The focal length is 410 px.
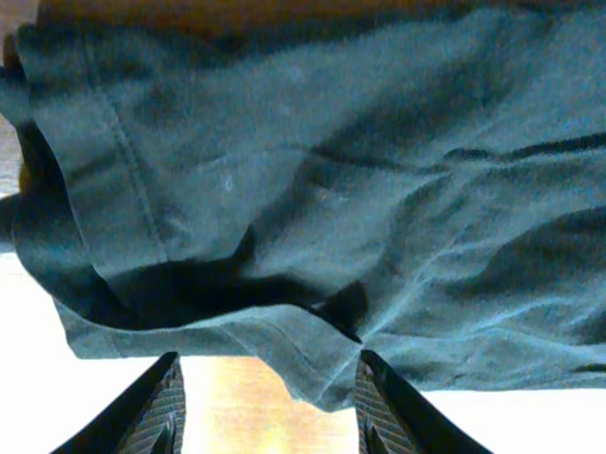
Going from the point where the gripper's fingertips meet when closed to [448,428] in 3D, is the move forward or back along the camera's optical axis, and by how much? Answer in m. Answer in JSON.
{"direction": "back", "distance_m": 0.033}

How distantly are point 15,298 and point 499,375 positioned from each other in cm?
25.0

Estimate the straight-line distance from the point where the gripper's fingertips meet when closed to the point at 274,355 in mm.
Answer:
94

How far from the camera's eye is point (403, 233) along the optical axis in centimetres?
14.7

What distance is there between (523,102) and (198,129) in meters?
0.093

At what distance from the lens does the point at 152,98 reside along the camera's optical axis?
0.113 m

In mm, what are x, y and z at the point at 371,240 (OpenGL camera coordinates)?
(24, -5, -150)

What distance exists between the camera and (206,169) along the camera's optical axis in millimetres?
126

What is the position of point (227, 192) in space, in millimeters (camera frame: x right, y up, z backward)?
(-25, 11, -133)

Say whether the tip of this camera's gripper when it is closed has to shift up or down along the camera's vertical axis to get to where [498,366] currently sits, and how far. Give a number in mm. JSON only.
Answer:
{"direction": "down", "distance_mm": 34}

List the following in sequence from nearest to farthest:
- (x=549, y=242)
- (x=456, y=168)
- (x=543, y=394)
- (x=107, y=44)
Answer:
1. (x=107, y=44)
2. (x=456, y=168)
3. (x=549, y=242)
4. (x=543, y=394)

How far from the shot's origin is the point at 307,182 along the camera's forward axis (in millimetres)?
135

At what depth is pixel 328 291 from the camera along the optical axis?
0.167 metres

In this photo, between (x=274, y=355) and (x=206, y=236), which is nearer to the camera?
(x=206, y=236)

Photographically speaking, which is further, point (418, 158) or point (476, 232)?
point (476, 232)

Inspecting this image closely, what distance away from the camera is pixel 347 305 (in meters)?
0.169

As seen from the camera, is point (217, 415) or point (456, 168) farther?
point (217, 415)

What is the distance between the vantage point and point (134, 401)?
2.66 inches

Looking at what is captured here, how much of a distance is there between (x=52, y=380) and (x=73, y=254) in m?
0.172

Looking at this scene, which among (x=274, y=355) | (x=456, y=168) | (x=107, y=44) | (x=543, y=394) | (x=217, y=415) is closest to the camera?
(x=107, y=44)

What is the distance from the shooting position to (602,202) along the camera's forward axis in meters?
0.145

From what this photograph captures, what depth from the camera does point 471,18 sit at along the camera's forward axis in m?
0.111

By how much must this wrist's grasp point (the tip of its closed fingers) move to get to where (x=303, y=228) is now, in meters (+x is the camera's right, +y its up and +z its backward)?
(0.008, 0.033, -0.046)

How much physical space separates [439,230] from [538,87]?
5.1 cm

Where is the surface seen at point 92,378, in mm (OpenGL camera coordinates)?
(-133, -96, -248)

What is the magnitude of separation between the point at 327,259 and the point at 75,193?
0.089 m

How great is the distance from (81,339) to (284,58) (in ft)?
0.530
